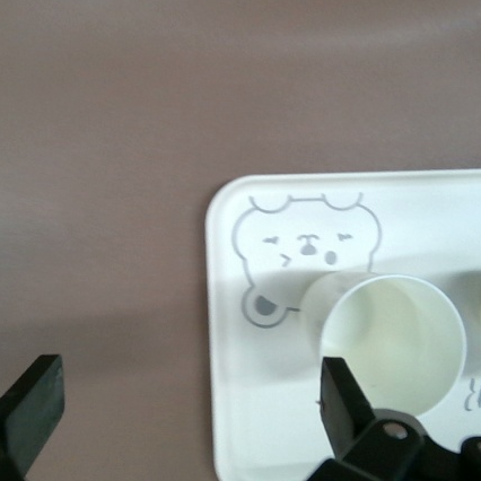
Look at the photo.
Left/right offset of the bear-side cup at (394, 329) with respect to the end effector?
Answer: Right 12.9 centimetres
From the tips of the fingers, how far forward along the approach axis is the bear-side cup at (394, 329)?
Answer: 13.0 centimetres
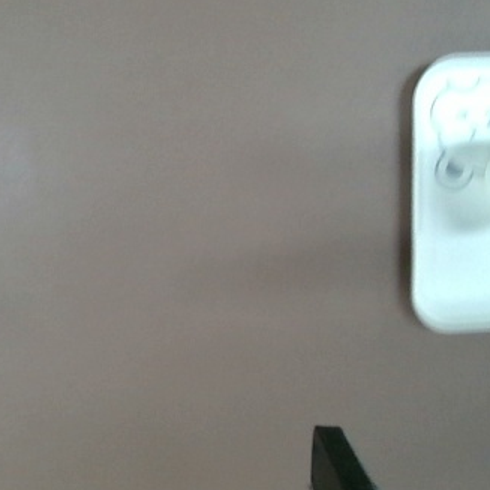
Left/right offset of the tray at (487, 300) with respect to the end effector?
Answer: Right 27.2 centimetres
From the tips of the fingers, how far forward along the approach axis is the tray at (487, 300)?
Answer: 32.4 centimetres
